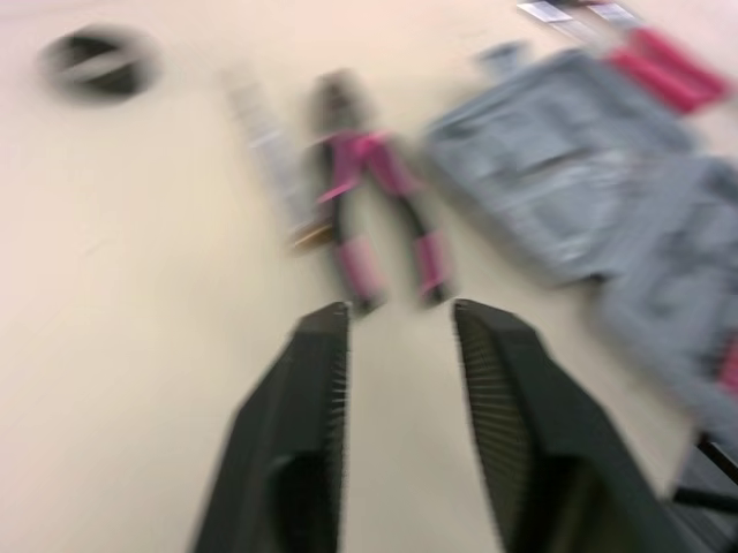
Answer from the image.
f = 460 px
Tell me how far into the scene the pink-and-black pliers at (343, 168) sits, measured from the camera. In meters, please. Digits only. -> 0.218
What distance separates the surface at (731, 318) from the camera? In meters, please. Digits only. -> 0.217
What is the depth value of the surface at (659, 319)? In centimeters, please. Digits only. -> 21.5
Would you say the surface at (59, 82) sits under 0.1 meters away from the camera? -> no
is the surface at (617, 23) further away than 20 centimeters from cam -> yes
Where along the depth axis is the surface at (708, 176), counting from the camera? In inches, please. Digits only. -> 11.0
